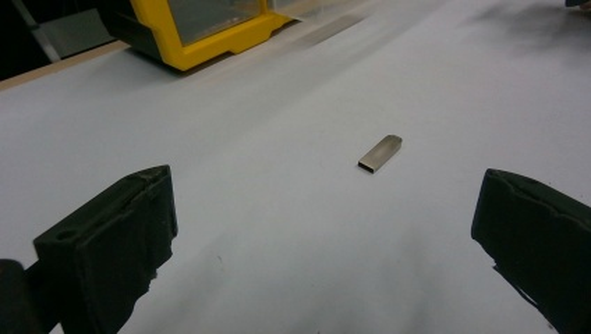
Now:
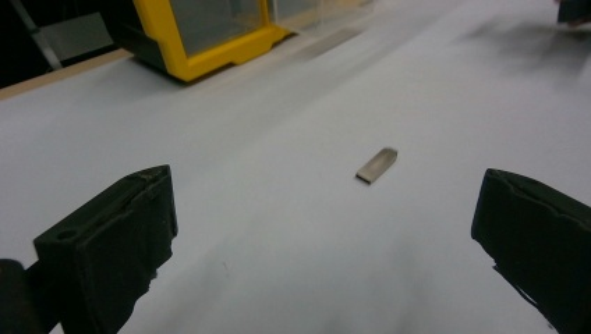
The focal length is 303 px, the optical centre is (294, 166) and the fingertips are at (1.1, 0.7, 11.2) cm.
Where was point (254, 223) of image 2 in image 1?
[252, 216]
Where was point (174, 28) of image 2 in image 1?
[168, 15]
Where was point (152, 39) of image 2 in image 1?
[146, 27]
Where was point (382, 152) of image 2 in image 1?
[385, 140]
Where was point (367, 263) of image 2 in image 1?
[371, 257]
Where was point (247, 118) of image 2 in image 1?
[245, 107]
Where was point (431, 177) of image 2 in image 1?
[437, 165]
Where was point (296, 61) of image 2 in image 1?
[296, 49]
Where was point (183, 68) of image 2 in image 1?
[178, 57]
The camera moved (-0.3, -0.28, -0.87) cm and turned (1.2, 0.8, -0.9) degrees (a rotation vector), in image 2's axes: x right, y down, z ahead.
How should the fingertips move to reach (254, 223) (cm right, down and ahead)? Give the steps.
Same point in image 1: (252, 216)
Lens distortion: small
With the camera's turn undone = (252, 216) rotated by (-1.2, -0.8, 0.9) degrees = (247, 222)
Disparity in x = 247 - 254 = -7 px, too small to triangulate
Depth by eye: about 18.3 cm
Right of the camera = (x - centre x) * depth / focal length = (254 - 294) * 18.3 / 303 = -2.4 cm
Down from the camera = (y - centre y) * depth / focal length = (223 - 166) * 18.3 / 303 = 3.4 cm
Offset = (right, down, depth) - fingertips = (-2.4, 3.4, 18.3) - (1.1, 0.7, 11.2) = (-3.5, 2.7, 7.1) cm
Between the fingers? no
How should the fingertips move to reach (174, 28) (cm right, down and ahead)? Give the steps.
Same point in image 1: (168, 15)
Lens distortion: small
With the camera's turn undone = (168, 15) rotated by (-1.2, -0.8, 0.9) degrees = (167, 20)
Disparity in y = 20 - 28 = -8 px, too small to triangulate
Depth by eye: about 28.0 cm
Right of the camera = (x - centre x) * depth / focal length = (174 - 294) * 28.0 / 303 = -11.1 cm
Down from the camera = (y - centre y) * depth / focal length = (28 - 166) * 28.0 / 303 = -12.8 cm
Offset = (right, down, depth) - fingertips = (-11.1, -12.8, 28.0) - (1.1, 0.7, 11.2) = (-12.2, -13.5, 16.8) cm
Between the fingers? no
